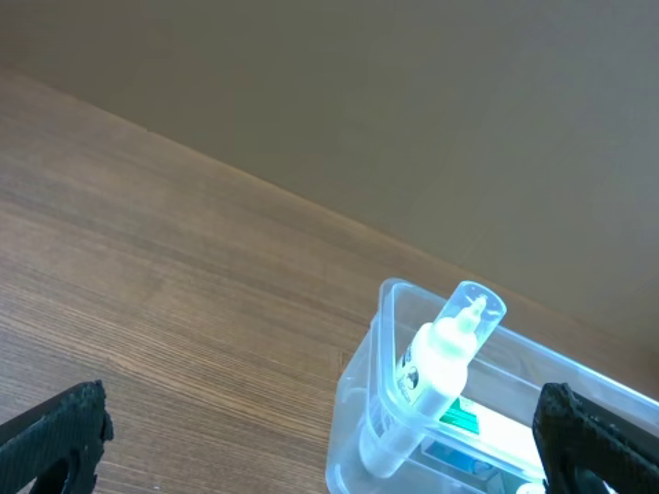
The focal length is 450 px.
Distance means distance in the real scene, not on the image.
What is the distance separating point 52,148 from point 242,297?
259 mm

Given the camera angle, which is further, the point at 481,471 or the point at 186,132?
the point at 186,132

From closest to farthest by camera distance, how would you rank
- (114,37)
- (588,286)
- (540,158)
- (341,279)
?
(341,279), (114,37), (540,158), (588,286)

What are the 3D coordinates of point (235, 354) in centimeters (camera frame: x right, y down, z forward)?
(-7.0, 8.0, 33.1)

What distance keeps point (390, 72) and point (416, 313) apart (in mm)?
332

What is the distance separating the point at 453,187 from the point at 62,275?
472 mm

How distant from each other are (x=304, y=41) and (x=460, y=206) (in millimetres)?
297

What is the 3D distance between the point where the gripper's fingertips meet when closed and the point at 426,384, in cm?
16.7

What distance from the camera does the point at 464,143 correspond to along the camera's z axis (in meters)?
0.58

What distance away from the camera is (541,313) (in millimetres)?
663

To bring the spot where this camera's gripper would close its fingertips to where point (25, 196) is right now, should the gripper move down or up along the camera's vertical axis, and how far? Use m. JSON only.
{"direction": "up", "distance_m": 0.077}

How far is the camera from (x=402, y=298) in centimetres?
31.5

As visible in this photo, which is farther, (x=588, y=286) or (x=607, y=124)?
(x=588, y=286)

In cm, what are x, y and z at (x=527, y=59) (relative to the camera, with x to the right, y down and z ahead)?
(23.2, -22.0, 52.2)

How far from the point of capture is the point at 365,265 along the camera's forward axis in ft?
1.78

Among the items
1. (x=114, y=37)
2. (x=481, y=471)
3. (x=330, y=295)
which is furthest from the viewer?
(x=114, y=37)

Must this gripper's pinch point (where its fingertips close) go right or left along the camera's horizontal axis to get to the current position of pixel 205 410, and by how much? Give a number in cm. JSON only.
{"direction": "left", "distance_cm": 7.7}

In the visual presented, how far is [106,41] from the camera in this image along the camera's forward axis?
1.748 feet

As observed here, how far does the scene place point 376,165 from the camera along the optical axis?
0.60 m

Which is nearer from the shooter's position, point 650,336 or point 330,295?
point 330,295

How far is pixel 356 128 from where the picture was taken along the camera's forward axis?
57.2 cm

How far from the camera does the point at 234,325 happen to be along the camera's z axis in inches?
14.05

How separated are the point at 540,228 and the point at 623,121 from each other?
0.544 feet

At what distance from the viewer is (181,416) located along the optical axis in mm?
270

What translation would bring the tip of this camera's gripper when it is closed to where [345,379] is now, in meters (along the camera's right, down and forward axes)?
(0.015, 0.069, 0.251)

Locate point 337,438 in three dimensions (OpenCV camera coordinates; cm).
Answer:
(0.5, 12.9, 29.9)

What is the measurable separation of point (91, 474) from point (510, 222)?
0.62m
